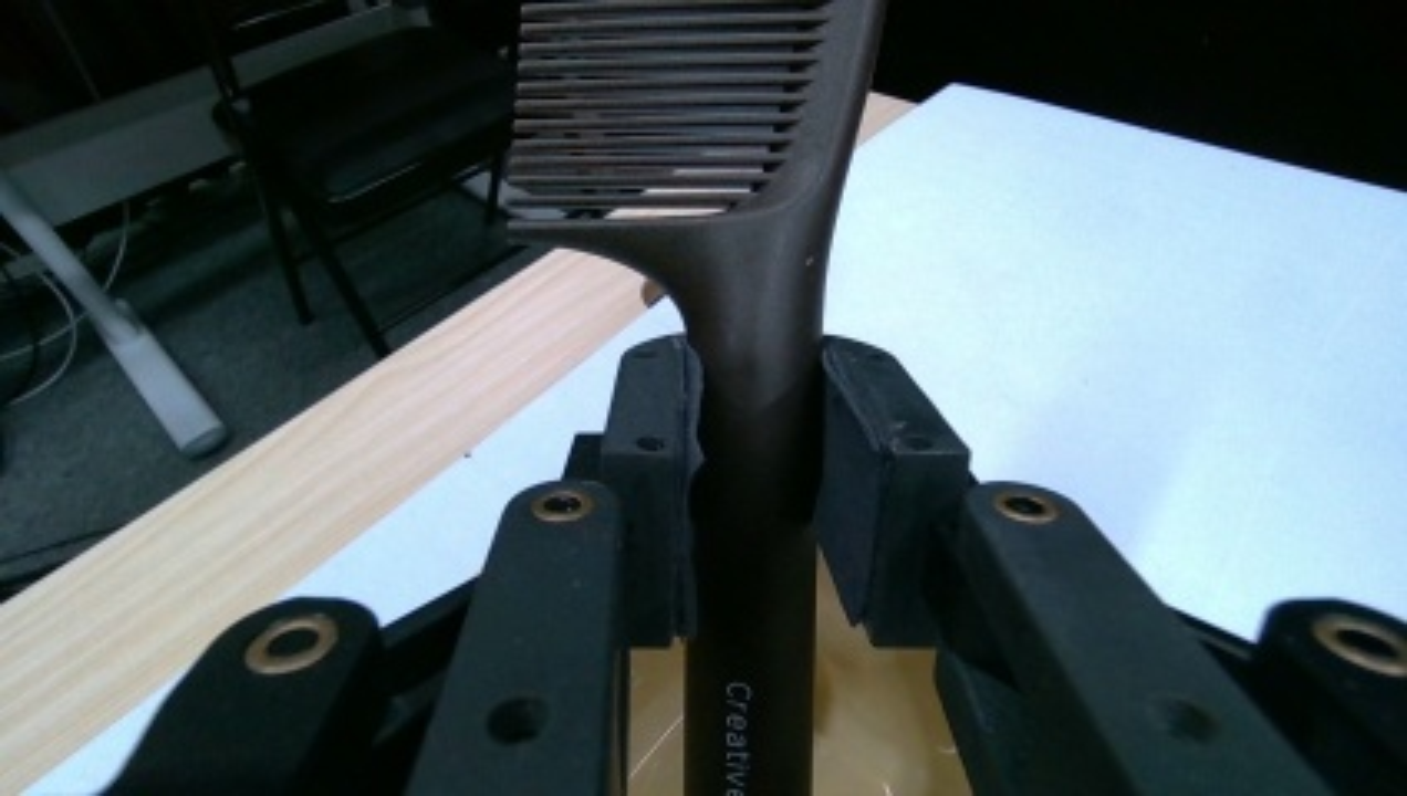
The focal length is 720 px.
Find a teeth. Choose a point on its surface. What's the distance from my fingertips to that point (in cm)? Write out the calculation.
Where the fingertips would meet: at (767, 411), depth ≈ 11.2 cm
Teeth: at (662, 81), depth ≈ 9.8 cm
Ahead = object depth - fingertip depth = 9.8 - 11.2 = -1.4 cm
Right of the fingertips ≈ -1.6 cm
Down from the fingertips ≈ -4.5 cm
Total distance = √(ahead² + right² + down²) = √((-1.4)² + (-1.6)² + (-4.5)²) = 5.0 cm
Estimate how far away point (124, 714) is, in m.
0.234
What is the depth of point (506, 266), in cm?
142.9
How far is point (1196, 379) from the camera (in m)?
0.283
